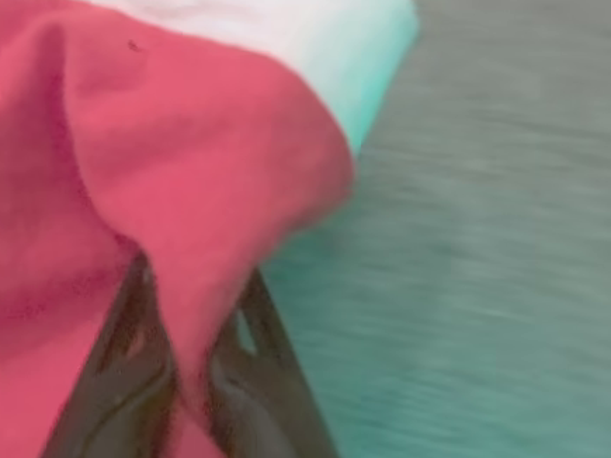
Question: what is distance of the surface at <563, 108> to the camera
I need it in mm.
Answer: 123 mm

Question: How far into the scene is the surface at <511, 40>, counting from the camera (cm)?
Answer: 13 cm

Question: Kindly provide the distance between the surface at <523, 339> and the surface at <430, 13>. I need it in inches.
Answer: 2 in

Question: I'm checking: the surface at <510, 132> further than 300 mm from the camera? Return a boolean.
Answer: false

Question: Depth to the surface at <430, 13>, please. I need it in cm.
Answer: 13 cm

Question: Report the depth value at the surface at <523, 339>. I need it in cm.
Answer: 11 cm

